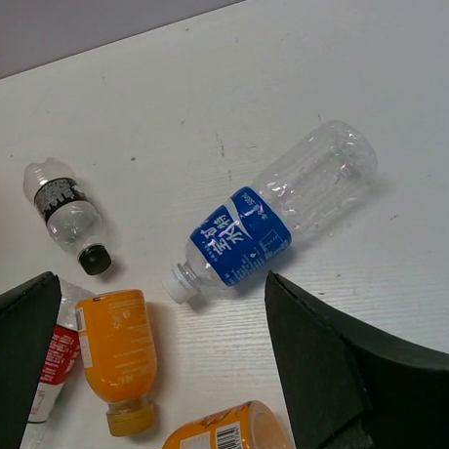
In a per-half count of items, which half's total, right or left, does the orange bottle @ [117, 350] add to?
Options: right | left
left
If this photo were printed and then turned round through a half circle, which side would the blue-labelled bottle @ [326, 173] be on, right or left?
Options: left | right
left
Would the orange bottle @ [117, 350] have to move rightward in the picture to reach its centre?
Options: no | yes
yes
After turning the image a quarter turn clockwise, would the blue-labelled bottle @ [326, 173] sit above or below the white cap @ [181, 290]?
Options: below | above
below
If a printer prints this photo starting from its bottom edge, which of the orange bottle @ [117, 350] or the blue-labelled bottle @ [326, 173] gets printed first?
Options: the orange bottle | the blue-labelled bottle
the orange bottle
